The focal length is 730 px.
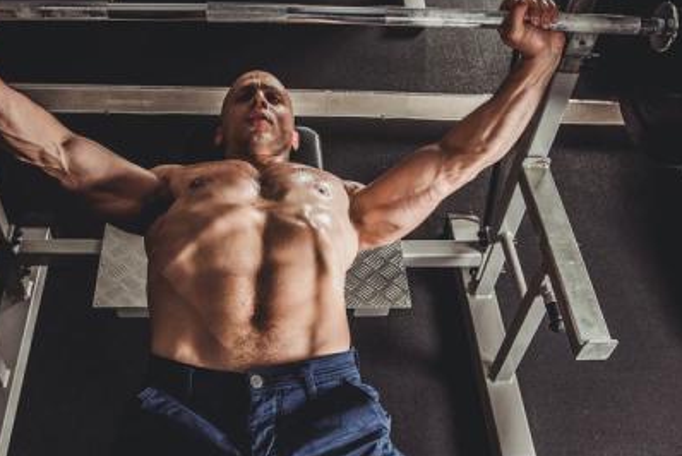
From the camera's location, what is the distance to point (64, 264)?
96.1 inches

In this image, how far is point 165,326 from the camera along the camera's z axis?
176 centimetres

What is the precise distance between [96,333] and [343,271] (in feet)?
3.18

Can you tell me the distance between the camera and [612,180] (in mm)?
3079

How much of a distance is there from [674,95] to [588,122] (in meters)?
1.64

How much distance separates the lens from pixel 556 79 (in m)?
1.83

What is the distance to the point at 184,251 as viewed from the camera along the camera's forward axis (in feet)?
6.04

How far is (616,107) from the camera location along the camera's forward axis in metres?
3.33

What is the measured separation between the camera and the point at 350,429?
62.8 inches

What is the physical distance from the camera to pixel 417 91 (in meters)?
3.33

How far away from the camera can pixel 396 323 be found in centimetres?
253

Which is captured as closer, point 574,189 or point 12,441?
point 12,441

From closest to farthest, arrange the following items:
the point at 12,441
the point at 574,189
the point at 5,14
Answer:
the point at 5,14 < the point at 12,441 < the point at 574,189

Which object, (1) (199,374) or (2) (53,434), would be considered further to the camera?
(2) (53,434)

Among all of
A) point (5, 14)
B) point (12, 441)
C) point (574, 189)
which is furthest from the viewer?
point (574, 189)

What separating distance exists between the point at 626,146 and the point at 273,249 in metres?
2.00

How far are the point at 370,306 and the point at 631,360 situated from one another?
0.96 metres

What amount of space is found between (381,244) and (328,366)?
0.48m

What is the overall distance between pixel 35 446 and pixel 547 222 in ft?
5.21

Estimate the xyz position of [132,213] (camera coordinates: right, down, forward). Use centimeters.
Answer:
(-59, -4, 202)

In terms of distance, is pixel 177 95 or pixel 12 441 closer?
pixel 12 441

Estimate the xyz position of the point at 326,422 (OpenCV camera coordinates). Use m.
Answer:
(-0.04, 0.43, 1.60)

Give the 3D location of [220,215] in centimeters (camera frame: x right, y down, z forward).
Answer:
(-32, -3, 190)
